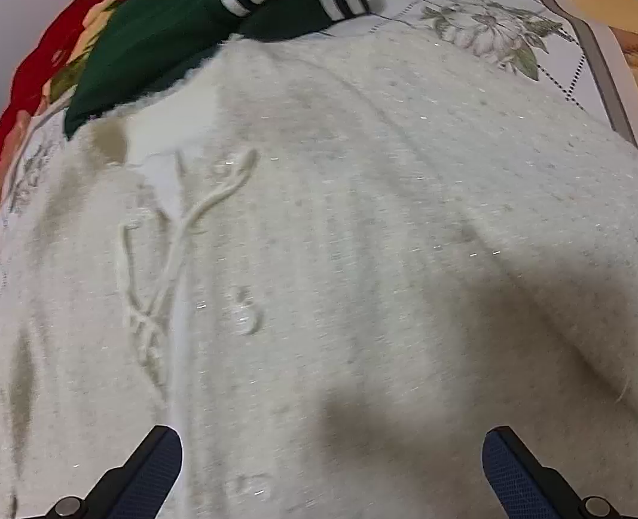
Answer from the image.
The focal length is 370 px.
> Tell me if the spot at column 466, row 211 is beyond 500 mm from the camera. (Y/N)
N
> In three-dimensional space, how far apart are the cardigan @ column 387, row 273 and the spot at column 568, row 214 (millimeters)?
126 mm
> Can you tell how far the spot at column 375, row 204 is from the camera (millimeters)?
244 mm
> In this image, is the cardigan @ column 387, row 273 over 100 mm away from the camera? (Y/N)
Y
> Taking depth into account, what's the distance between the spot at column 88, row 273 and the spot at column 211, row 335 (millimeters)?
186 mm
> Say the depth of the spot at column 211, row 335. Measure in millimeters.
259 mm
> What's the range from the camera to the spot at column 352, row 295 (millimeters)?
233 mm
